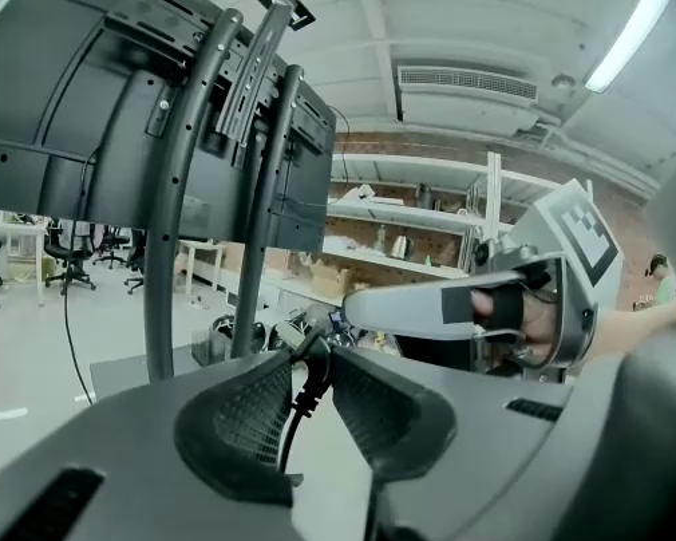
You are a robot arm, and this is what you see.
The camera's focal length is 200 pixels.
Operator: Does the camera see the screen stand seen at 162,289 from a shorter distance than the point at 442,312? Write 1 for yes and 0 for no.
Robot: 0
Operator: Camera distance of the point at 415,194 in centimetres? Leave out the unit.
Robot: 209
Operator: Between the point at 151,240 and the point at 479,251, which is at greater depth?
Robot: point at 151,240
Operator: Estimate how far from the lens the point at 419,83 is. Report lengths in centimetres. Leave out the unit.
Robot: 134
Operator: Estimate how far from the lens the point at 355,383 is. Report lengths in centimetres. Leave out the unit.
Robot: 10
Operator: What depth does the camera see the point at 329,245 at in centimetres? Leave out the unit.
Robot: 178
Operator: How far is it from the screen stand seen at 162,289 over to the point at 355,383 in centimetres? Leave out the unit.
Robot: 33
